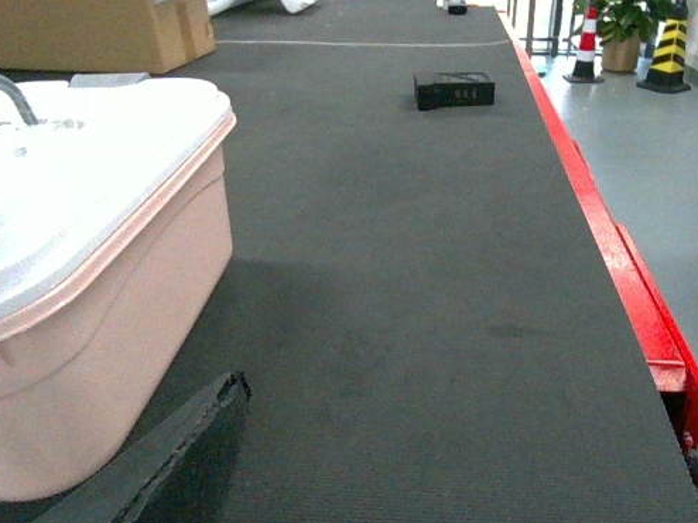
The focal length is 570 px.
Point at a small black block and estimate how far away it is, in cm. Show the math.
Position in the image: (454, 89)
Edges: (414, 91), (495, 91)
Span in pixels = 495 - 414 = 81 px
Physical span ≈ 14.2 cm
Distance from the camera = focal length * physical span / span in pixels = 570 * 14.2 / 81 = 99.9 cm
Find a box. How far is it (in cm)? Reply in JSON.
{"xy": [115, 304], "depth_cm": 31.0}
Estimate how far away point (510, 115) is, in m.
0.944
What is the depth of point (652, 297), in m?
0.504
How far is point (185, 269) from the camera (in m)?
0.410
